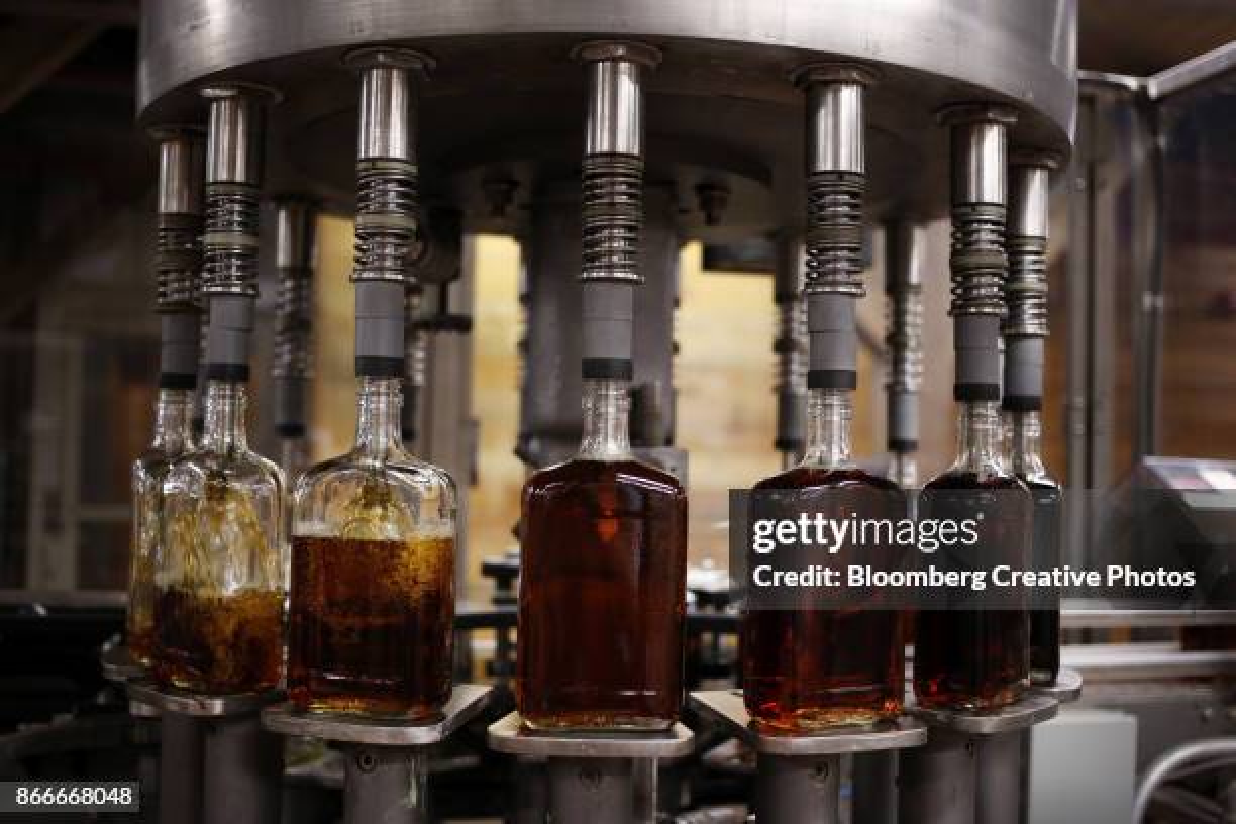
<question>How far off is the glass bottle @ 600,582 from whoever took this picture?
A: 1.30 m
B: 2.41 m</question>
<answer>A: 1.30 m</answer>
<question>How far into the scene is the bottle base @ 596,724, counting from the camera?
A: 5.75 m
B: 2.73 m
C: 1.30 m</question>
<answer>C: 1.30 m</answer>
<question>Determine whether the metal spring coil @ 612,217 or point 1012,340 is closer to the camera.
A: point 1012,340
B: the metal spring coil @ 612,217</question>
<answer>B: the metal spring coil @ 612,217</answer>
<question>What distance separates the bottle shoulder @ 380,471 from the camera?
A: 13.61 m
B: 6.30 m
C: 2.91 m
D: 1.35 m</question>
<answer>D: 1.35 m</answer>
<question>how far away is point 346,503 from the camera in this shot
A: 1.34 m
B: 2.85 m</question>
<answer>A: 1.34 m</answer>
